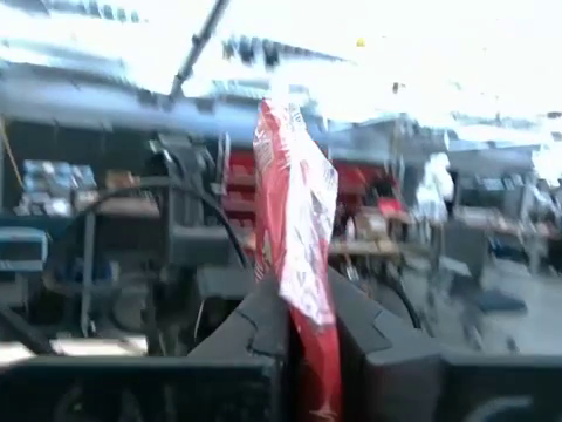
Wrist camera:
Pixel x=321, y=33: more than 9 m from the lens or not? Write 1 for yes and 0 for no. 0
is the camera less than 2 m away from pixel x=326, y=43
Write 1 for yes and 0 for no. 0
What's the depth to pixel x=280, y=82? The camera is 4.40 m from pixel x=280, y=82.
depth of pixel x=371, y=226 3.51 m from the camera.
